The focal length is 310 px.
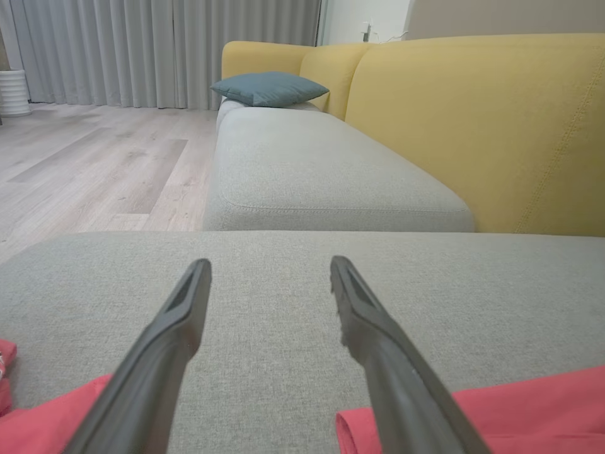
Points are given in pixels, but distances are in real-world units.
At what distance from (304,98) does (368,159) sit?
102.8cm

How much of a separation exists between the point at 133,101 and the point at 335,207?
348.5cm

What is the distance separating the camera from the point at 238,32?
3.166 metres

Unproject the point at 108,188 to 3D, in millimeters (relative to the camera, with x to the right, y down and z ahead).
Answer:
(-890, -178, 1327)

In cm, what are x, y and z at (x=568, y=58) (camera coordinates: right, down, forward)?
(46.9, -29.7, 57.9)

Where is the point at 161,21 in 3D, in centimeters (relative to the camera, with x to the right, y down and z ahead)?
(-139.5, -204.9, 295.8)

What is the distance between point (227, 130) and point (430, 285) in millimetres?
924

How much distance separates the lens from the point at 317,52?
7.113 feet

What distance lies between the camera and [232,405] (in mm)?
189

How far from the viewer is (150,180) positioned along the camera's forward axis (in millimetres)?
1462

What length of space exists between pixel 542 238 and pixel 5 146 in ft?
8.335

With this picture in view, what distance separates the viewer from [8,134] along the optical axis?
6.272 ft

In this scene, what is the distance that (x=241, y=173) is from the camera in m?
0.666

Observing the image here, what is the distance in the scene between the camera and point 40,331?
8.71 inches

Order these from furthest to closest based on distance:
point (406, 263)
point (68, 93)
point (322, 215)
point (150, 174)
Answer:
point (68, 93) → point (150, 174) → point (322, 215) → point (406, 263)

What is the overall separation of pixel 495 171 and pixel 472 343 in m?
0.550

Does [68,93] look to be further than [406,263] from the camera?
Yes

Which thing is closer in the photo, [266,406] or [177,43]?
[266,406]

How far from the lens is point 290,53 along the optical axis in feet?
8.421

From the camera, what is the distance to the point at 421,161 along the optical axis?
3.062ft

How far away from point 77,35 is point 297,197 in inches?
144.03

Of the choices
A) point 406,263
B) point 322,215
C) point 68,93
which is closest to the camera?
point 406,263

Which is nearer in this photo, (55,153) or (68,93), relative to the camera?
(55,153)
